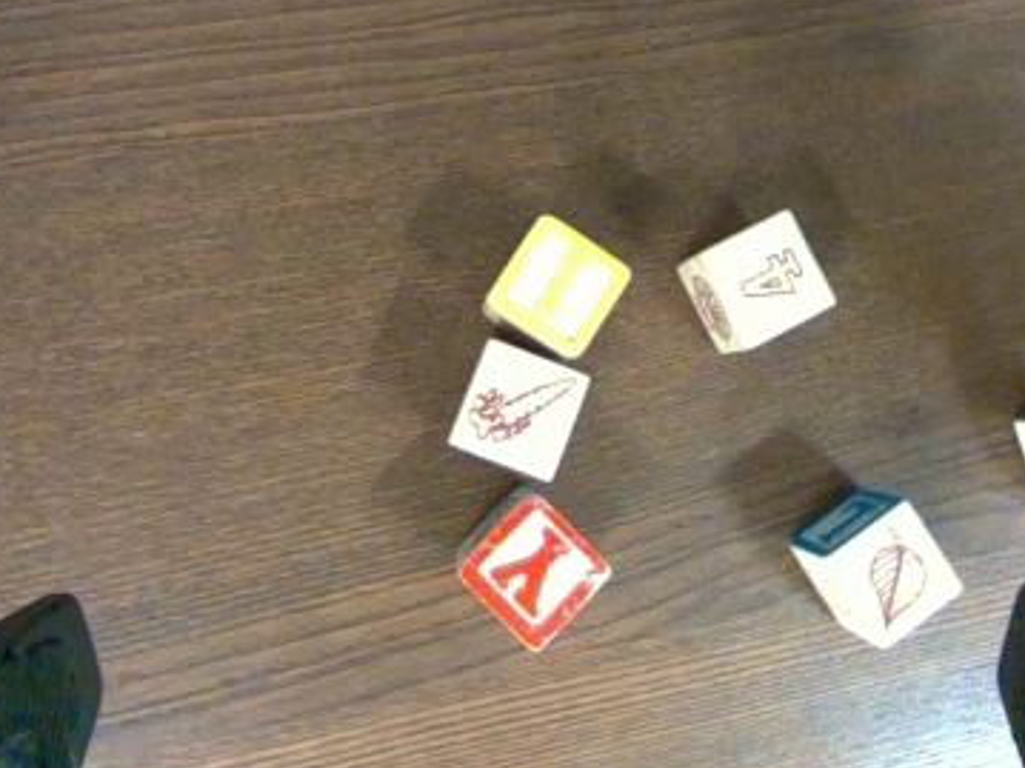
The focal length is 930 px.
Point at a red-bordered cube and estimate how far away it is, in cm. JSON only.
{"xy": [532, 566], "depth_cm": 24.5}
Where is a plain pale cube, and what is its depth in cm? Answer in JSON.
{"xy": [755, 281], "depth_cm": 25.9}
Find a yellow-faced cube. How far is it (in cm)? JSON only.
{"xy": [558, 292], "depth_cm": 25.2}
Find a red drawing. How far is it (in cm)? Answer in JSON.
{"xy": [501, 426], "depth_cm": 24.7}
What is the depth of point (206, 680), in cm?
26.2
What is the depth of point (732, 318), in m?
0.26
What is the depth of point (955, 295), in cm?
29.8
